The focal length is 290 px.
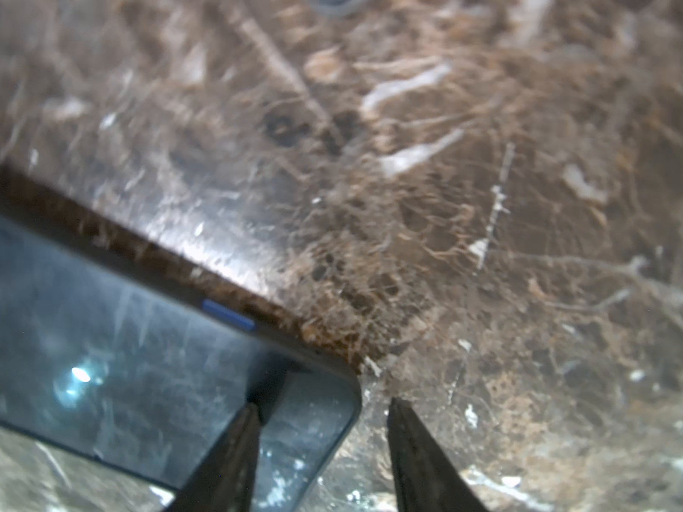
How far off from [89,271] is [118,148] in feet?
0.112

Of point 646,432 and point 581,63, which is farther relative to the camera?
point 646,432

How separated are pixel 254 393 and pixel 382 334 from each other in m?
0.046

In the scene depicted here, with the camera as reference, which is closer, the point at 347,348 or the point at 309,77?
the point at 309,77

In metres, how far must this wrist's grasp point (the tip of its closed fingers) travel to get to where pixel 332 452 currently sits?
0.016

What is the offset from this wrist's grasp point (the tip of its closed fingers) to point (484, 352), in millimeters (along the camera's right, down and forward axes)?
(55, -19, 6)

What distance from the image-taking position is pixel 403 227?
0.288 feet

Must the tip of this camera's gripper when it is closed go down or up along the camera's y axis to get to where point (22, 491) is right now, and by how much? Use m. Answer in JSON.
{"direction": "down", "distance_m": 0.045}

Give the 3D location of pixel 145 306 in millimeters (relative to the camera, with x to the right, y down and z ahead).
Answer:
(-58, 14, 81)

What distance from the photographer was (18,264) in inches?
2.97

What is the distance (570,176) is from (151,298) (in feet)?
0.409

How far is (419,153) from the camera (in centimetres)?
8.2

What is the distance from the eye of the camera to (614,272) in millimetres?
94

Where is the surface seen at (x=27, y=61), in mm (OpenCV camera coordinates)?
(-85, -49, 72)

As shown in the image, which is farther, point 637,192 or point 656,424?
point 656,424

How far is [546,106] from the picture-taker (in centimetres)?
8.0

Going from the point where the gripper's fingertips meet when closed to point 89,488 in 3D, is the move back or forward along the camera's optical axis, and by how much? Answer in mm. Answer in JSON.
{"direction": "forward", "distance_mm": 22}

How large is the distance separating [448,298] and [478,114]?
0.051 meters

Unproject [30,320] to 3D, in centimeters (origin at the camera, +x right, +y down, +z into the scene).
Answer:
(-9.3, 1.8, 8.0)

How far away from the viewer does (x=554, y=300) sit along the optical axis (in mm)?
96

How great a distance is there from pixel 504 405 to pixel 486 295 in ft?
0.139

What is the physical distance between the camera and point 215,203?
0.084 m

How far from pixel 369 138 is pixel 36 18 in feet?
0.301

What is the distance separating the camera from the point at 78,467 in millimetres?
113

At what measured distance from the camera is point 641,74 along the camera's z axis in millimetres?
78
